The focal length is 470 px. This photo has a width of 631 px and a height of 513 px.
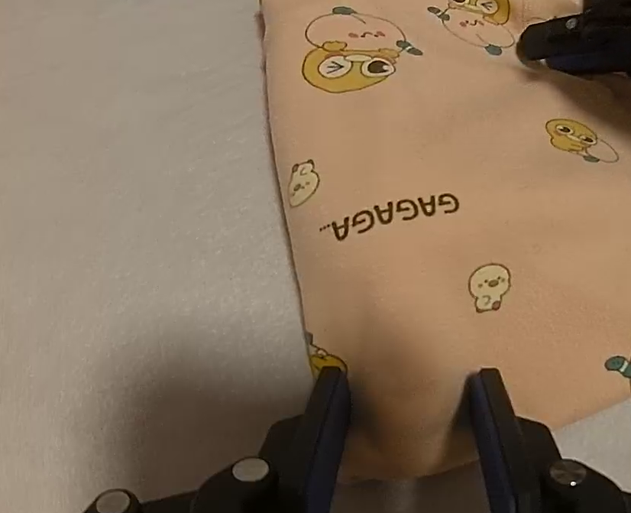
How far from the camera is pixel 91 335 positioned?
14.6cm

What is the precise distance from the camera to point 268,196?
17.3 centimetres

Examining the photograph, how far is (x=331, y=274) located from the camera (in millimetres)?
136

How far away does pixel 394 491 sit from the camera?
0.388ft

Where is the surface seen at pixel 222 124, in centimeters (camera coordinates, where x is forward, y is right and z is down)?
(19.4, -4.1, -5.6)

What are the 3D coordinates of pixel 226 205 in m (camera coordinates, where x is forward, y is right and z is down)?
(0.172, -0.033, -0.019)

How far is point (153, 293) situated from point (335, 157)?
0.08 m

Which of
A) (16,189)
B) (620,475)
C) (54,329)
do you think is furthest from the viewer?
(16,189)

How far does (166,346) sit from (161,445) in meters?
0.03

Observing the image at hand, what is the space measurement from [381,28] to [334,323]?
0.13m

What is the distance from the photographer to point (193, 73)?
0.21 meters

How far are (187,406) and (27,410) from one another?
61 millimetres

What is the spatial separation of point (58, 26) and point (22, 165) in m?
0.12

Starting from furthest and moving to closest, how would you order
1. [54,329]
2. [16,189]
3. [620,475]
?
[16,189] → [54,329] → [620,475]

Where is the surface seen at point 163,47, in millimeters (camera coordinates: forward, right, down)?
(227, -87, -110)

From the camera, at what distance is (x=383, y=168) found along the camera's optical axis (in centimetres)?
14.7

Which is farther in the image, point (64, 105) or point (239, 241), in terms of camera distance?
point (64, 105)

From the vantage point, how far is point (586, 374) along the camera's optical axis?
0.11 meters

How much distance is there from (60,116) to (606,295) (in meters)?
0.24

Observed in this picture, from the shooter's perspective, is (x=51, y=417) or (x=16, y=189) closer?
(x=51, y=417)

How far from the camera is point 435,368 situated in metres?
0.11

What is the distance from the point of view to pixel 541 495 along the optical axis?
66 millimetres

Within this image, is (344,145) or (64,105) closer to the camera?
(344,145)
